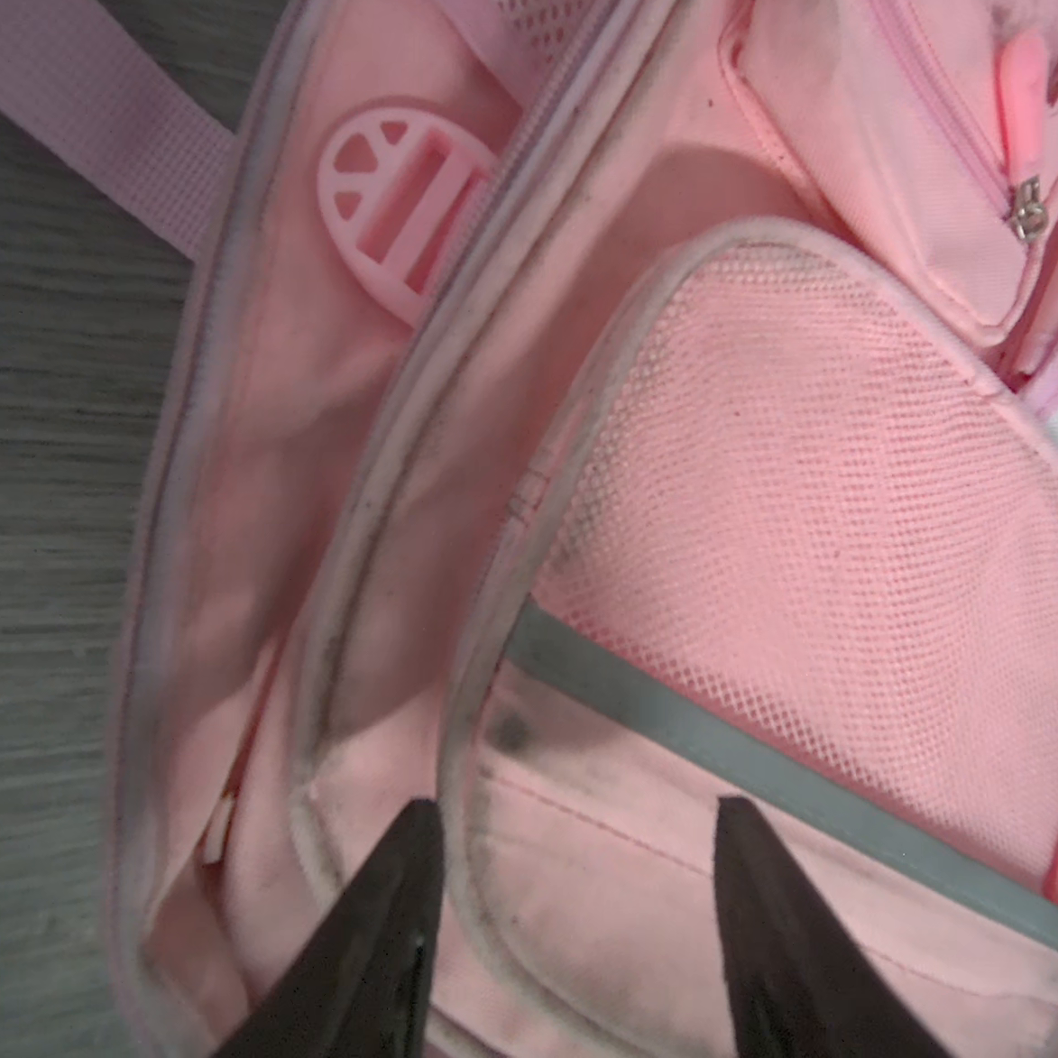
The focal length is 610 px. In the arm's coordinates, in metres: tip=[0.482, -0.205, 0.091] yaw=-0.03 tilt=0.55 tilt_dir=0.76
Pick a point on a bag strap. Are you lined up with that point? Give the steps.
Bag strap: pixel (21, 33)
Going straight down, the gripper lands at: (457, 677)
Error right in the image ~ -0.081 m
Error up in the image ~ 0.128 m
Image right, in the arm's axes = (cos(yaw), sin(yaw)) = (cos(-0.03), sin(-0.03)) = (1.000, -0.030)
Image up, in the arm's axes = (-sin(yaw), cos(yaw)) = (0.030, 1.000)
Move = error right * image right + error up * image up = -0.081 * (1.000, -0.030) + 0.128 * (0.030, 1.000) = (-0.077, 0.130) m
Target = tip + move = (0.482, -0.205) + (-0.077, 0.130) = (0.405, -0.075) m
Distance to move = sqrt((-0.077)**2 + 0.130**2) = 0.151 m
Lined up (within 0.02 m)? 0.151 >= 0.02, so no
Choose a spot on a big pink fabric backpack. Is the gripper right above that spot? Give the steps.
Big pink fabric backpack: pixel (790, 379)
Going straight down, the gripper lands at: (457, 677)
Error right in the image ~ 0.054 m
Error up in the image ~ 0.070 m
Image right, in the arm's axes = (cos(yaw), sin(yaw)) = (cos(-0.03), sin(-0.03)) = (1.000, -0.030)
Image up, in the arm's axes = (-sin(yaw), cos(yaw)) = (0.030, 1.000)
Move = error right * image right + error up * image up = 0.054 * (1.000, -0.030) + 0.070 * (0.030, 1.000) = (0.056, 0.068) m
Target = tip + move = (0.482, -0.205) + (0.056, 0.068) = (0.538, -0.137) m
Distance to move = sqrt(0.056**2 + 0.068**2) = 0.088 m
Lined up (within 0.02 m)? 0.088 >= 0.02, so no
